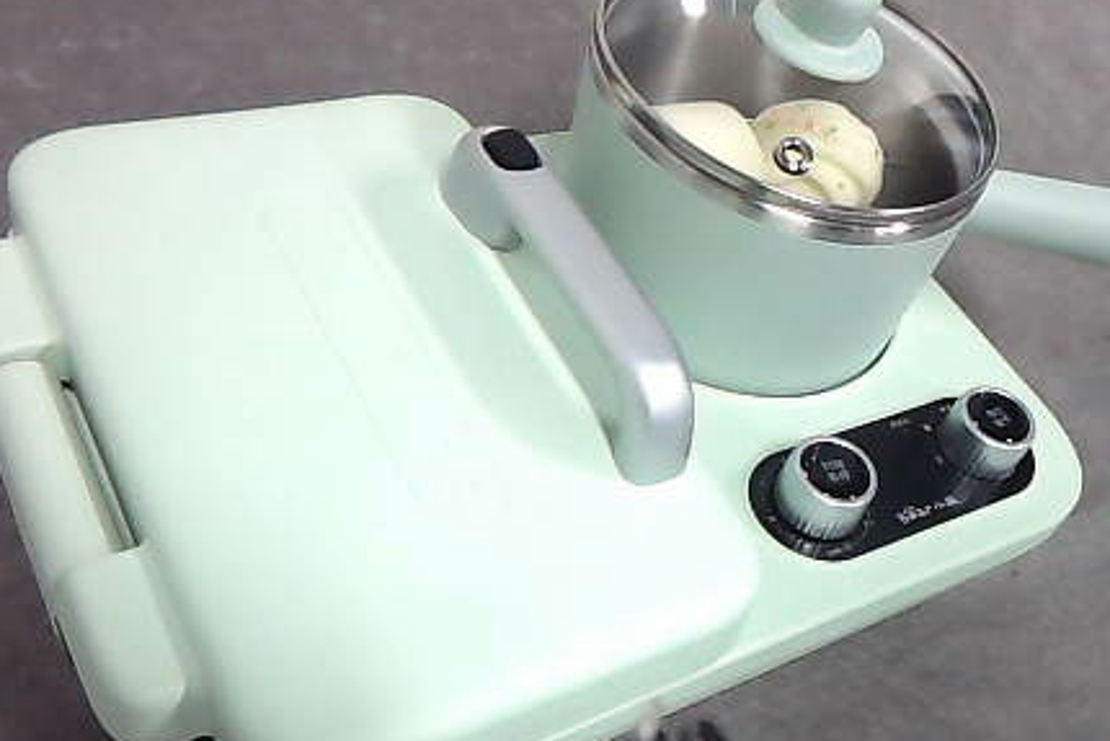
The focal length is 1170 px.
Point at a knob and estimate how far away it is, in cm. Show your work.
Location: (822, 9)
Opposite edges: (755, 14), (878, 14)
Span in pixels = 878 − 755 = 123 px
Physical span ≈ 4.4 cm
Distance = focal length × physical span ÷ span in pixels = 1170 × 4.4 ÷ 123 = 41.9 cm
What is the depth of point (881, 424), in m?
0.457
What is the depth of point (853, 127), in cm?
42.1
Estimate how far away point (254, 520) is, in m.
0.326
